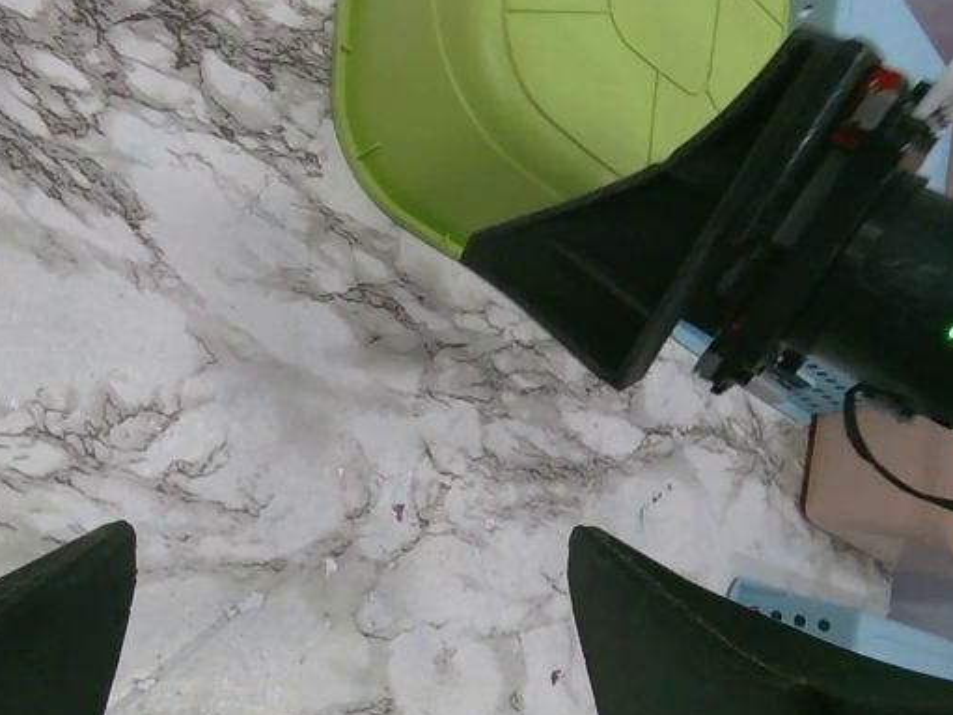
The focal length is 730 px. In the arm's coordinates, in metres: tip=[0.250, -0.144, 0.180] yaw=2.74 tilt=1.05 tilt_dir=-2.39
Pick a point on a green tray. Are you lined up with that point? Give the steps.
Green tray: pixel (491, 105)
Going straight down, the gripper lands at: (117, 511)
Error right in the image ≈ 0.130 m
Error up in the image ≈ 0.170 m
Image right, in the arm's axes = (cos(yaw), sin(yaw)) = (cos(2.74), sin(2.74)) = (-0.920, 0.391)
Image up, in the arm's axes = (-sin(yaw), cos(yaw)) = (-0.391, -0.920)
Move = error right × image right + error up × image up = 0.130 × (-0.920, 0.391) + 0.170 × (-0.391, -0.920) = (-0.186, -0.106) m
Target = tip + move = (0.250, -0.144) + (-0.186, -0.106) = (0.064, -0.250) m
Length of the move = √((-0.186)² + (-0.106)²) = 0.214 m
Lined up (within 0.02 m)? 0.214 ≥ 0.02, so no
